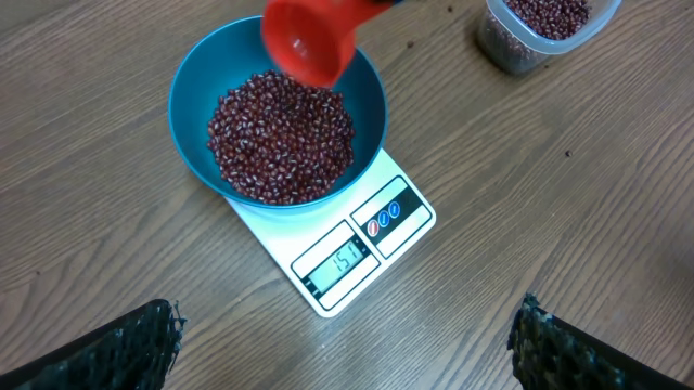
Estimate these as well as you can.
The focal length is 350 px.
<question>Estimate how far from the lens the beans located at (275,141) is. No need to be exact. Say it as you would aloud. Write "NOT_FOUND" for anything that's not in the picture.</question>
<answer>three hundred ten millimetres</answer>
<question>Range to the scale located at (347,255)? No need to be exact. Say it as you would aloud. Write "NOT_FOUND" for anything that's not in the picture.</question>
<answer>three hundred thirty millimetres</answer>
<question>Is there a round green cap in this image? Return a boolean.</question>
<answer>false</answer>
